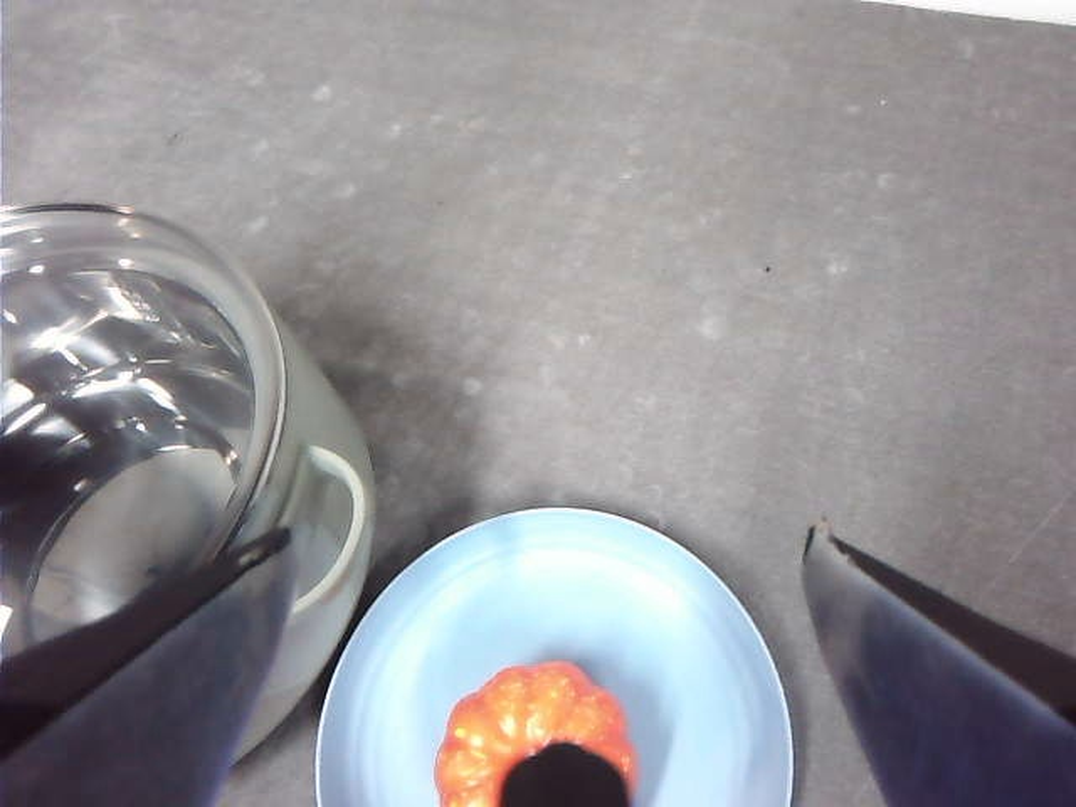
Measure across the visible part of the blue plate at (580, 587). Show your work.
True span ≈ 19.1 cm
Edges: (342, 658), (770, 658)
Span in pixels = 770 - 342 = 428 px
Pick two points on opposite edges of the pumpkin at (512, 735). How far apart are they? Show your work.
True span ≈ 7.2 cm
Edges: (443, 743), (625, 722)
Span in pixels = √((625 - 443)² + (743 - 722)²) = 183 px
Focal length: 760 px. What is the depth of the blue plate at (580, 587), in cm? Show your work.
Depth = focal length × true span / span in pixels = 760 × 19.1 / 428 = 33.9 cm
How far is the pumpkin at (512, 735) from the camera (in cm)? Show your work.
Depth = focal length × true span / span in pixels = 760 × 7.2 / 183 = 29.9 cm
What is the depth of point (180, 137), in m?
0.58
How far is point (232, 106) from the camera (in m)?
0.60
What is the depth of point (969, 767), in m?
0.09
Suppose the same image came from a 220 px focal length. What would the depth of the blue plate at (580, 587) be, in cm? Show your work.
Depth = focal length × true span / span in pixels = 220 × 19.1 / 428 = 9.8 cm
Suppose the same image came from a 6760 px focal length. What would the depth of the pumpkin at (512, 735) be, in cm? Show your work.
Depth = focal length × true span / span in pixels = 6760 × 7.2 / 183 = 266.0 cm
